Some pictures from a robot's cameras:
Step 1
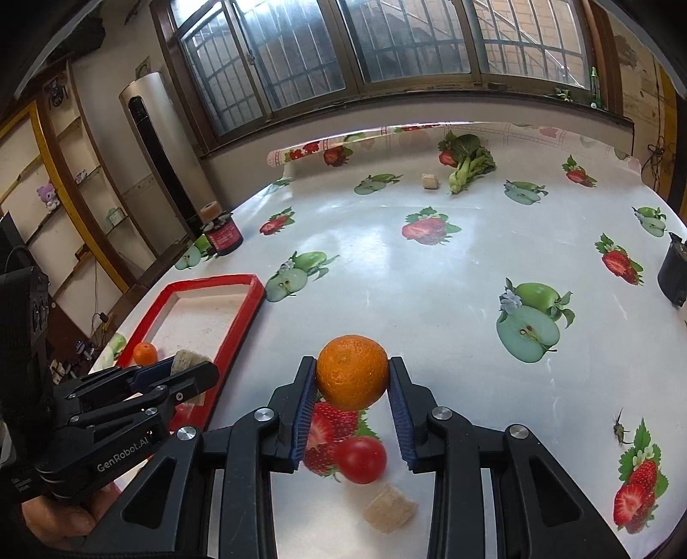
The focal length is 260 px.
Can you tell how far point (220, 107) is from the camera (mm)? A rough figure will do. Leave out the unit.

1535

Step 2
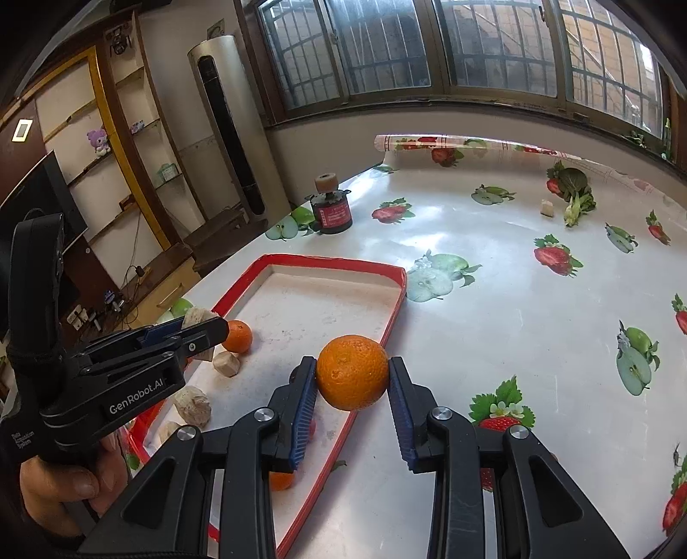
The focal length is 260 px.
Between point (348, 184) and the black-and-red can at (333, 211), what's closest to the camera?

black-and-red can at (333, 211)

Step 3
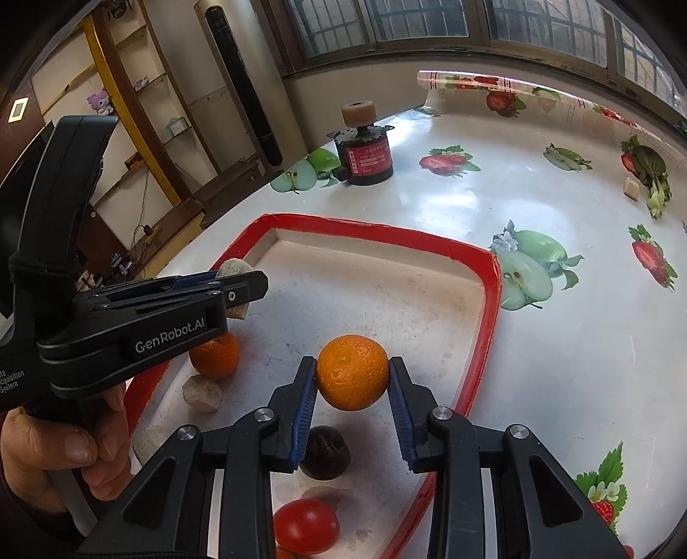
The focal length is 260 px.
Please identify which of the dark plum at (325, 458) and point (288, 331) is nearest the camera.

dark plum at (325, 458)

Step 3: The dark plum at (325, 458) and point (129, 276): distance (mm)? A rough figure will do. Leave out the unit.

1737

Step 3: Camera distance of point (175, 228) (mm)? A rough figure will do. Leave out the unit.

1368

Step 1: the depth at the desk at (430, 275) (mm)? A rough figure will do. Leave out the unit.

259

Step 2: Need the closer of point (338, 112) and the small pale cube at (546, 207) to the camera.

small pale cube at (546, 207)

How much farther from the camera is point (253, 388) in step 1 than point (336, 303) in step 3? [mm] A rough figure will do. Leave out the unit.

37

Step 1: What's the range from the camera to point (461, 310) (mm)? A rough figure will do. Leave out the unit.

220

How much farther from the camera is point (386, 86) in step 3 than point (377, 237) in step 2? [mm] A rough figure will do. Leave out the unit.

728

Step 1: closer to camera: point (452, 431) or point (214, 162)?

point (452, 431)

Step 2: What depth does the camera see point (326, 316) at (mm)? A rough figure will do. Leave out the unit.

281

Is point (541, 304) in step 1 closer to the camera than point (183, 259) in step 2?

Yes.

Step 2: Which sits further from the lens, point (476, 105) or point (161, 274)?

point (161, 274)

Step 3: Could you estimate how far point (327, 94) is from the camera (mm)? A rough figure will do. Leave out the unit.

1375

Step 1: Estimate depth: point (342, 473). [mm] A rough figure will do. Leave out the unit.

140

